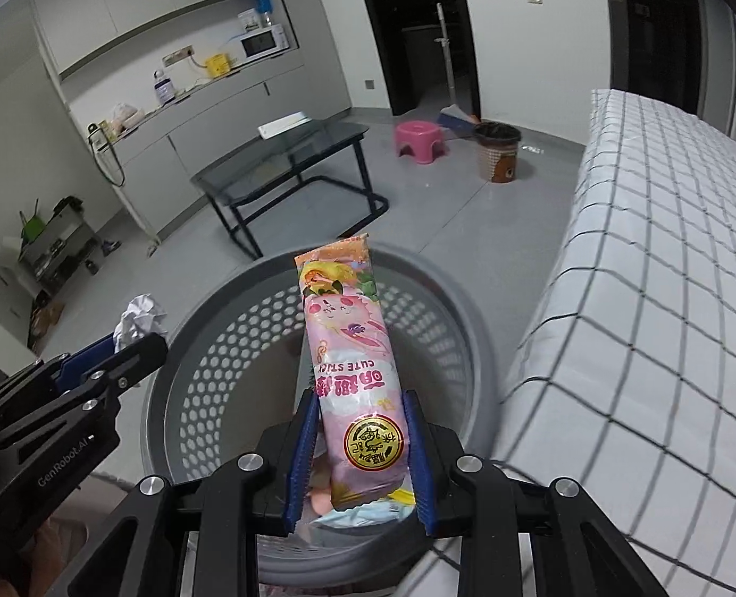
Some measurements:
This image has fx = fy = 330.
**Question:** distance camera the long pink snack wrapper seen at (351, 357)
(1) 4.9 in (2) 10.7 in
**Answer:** 1

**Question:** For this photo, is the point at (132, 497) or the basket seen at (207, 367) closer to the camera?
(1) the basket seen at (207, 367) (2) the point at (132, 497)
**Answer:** 2

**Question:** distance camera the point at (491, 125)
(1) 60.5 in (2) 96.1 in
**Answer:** 1

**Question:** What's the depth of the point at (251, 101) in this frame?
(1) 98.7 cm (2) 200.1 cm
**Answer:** 2

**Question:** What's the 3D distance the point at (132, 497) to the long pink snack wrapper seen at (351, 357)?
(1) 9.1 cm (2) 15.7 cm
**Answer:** 1

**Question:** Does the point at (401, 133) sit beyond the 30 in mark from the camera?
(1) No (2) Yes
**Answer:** 2

